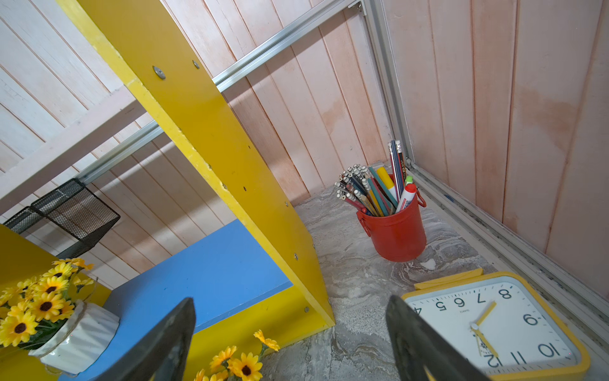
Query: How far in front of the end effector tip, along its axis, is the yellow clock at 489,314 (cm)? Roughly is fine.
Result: 11 centimetres
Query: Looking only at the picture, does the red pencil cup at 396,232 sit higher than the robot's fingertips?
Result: yes
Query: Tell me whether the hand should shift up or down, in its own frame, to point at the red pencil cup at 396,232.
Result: down
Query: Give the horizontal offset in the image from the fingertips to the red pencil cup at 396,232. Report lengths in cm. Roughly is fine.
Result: 17 centimetres right
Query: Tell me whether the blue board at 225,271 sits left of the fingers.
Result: yes
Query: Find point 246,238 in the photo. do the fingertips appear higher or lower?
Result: lower
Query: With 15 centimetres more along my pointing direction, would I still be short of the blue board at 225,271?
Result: yes
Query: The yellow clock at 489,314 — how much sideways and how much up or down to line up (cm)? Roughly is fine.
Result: 24 centimetres right, 16 centimetres down
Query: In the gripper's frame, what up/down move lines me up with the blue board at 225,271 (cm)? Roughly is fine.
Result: 21 centimetres down
